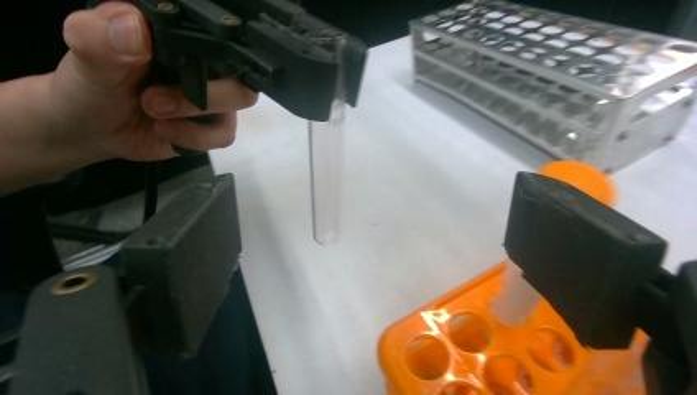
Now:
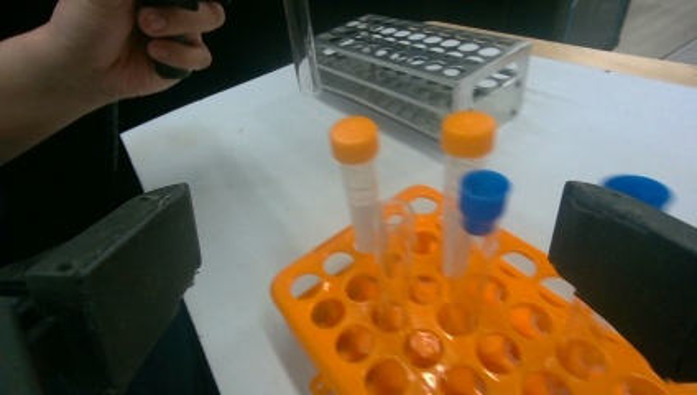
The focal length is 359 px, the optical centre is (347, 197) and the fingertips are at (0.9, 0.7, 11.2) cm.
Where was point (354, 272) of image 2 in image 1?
[493, 350]
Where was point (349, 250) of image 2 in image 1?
[484, 316]
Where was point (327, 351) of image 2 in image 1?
out of view
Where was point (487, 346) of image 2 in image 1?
out of view
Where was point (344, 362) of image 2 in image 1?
out of view
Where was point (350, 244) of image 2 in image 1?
[486, 308]
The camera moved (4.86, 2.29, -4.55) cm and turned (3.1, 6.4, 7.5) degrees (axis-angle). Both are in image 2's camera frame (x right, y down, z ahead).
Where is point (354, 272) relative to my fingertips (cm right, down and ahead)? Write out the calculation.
Same point in image 1: (493, 350)
Lens distortion: small
With the camera's turn undone = (493, 350) rotated by (-3.1, -6.4, -7.5) degrees = (470, 349)
Parallax in x = 470 - 354 = 116 px
Pixels from centre = 470 - 347 = 123 px
Depth = (focal length * move right - pixels from centre * move ahead) / parallax = (359 * 4.86 - 123 * (-4.55)) / 116 = (1744.74 - (-559.65)) / 116 = 2304.39 / 116 = 19.9 cm
Right of the camera = (x - centre x) * depth / focal length = (354 - 347) * 19.9 / 359 = 0.4 cm
Down from the camera = (y - centre y) * depth / focal length = (272 - 197) * 19.9 / 359 = 4.2 cm
Offset = (right, down, depth) - fingertips = (0.4, 4.2, 19.9) - (0.9, 0.7, 11.2) = (-0.5, 3.5, 8.7) cm
Between the fingers? no
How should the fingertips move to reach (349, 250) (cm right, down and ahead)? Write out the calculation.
Same point in image 1: (484, 316)
Lens distortion: small
With the camera's turn undone = (484, 316) rotated by (-3.1, -6.4, -7.5) degrees = (457, 317)
Parallax in x = 457 - 349 = 108 px
Pixels from centre = 457 - 347 = 110 px
Depth = (focal length * move right - pixels from centre * move ahead) / parallax = (359 * 4.86 - 110 * (-4.55)) / 108 = (1744.74 - (-500.5)) / 108 = 2245.24 / 108 = 20.8 cm
Right of the camera = (x - centre x) * depth / focal length = (349 - 347) * 20.8 / 359 = 0.1 cm
Down from the camera = (y - centre y) * depth / focal length = (250 - 197) * 20.8 / 359 = 3.1 cm
Offset = (right, down, depth) - fingertips = (0.1, 3.1, 20.8) - (0.9, 0.7, 11.2) = (-0.8, 2.4, 9.6) cm
Between the fingers? no
